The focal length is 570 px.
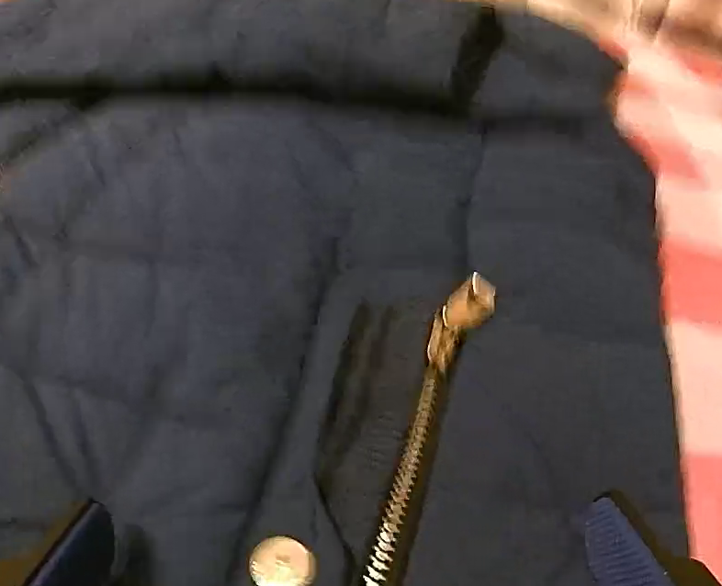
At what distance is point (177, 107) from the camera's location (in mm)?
233

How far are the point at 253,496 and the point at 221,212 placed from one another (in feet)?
0.315

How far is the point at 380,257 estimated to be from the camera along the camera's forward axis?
0.171 m

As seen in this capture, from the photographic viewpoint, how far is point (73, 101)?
25.3 centimetres

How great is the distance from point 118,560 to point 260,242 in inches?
3.92

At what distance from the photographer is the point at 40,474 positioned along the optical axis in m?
0.110

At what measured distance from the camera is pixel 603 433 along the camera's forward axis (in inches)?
4.87

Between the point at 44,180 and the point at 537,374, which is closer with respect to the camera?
the point at 537,374

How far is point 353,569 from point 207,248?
0.102 m

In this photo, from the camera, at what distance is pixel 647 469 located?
116mm

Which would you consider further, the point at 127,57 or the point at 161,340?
the point at 127,57

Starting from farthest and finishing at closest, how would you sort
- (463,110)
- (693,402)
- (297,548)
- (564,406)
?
(463,110) → (693,402) → (564,406) → (297,548)

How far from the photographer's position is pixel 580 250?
0.169 metres

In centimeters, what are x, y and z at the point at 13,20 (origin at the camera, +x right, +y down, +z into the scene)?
(-22.3, -18.3, 28.6)

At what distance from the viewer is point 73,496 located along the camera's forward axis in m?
0.108

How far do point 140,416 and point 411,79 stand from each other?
16.9cm

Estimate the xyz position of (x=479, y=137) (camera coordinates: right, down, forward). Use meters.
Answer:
(0.048, -0.064, 0.221)

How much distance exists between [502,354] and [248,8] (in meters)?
0.218

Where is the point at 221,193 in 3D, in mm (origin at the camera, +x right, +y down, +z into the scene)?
(-47, -34, 185)

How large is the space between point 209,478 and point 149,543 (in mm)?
20

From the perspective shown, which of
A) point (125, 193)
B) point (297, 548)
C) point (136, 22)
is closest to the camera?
point (297, 548)

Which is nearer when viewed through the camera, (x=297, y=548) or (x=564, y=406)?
(x=297, y=548)

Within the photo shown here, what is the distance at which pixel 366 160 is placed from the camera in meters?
0.204
